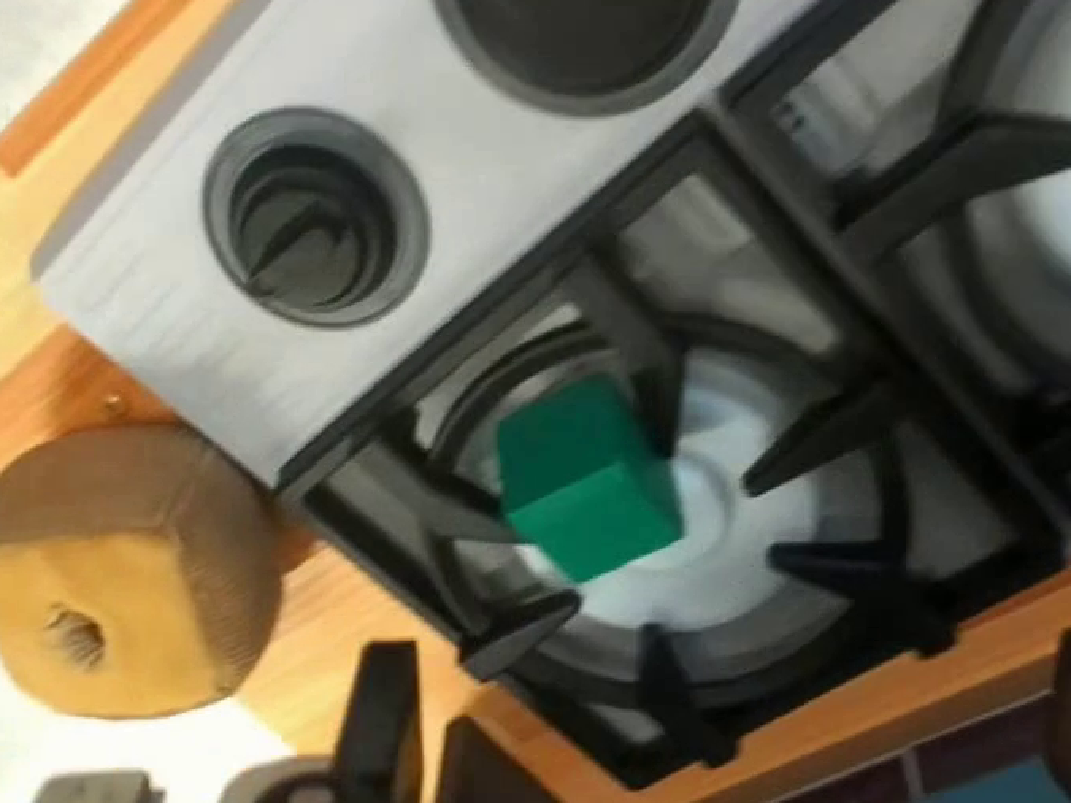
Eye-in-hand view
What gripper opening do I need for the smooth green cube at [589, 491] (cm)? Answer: Around 3.4 cm.
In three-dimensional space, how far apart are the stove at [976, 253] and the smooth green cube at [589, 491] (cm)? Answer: Around 8.8 cm.
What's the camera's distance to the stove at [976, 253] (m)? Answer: Around 0.225 m.
